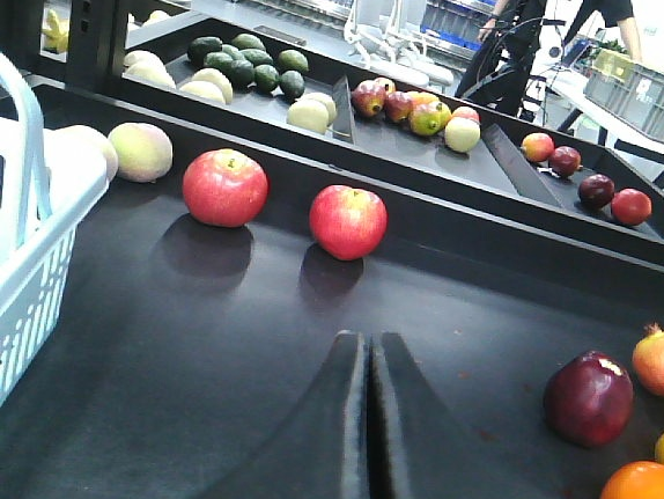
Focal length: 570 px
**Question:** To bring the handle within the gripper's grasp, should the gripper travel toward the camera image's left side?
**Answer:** yes

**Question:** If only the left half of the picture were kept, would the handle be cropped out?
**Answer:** no

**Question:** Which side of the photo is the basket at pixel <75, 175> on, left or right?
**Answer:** left

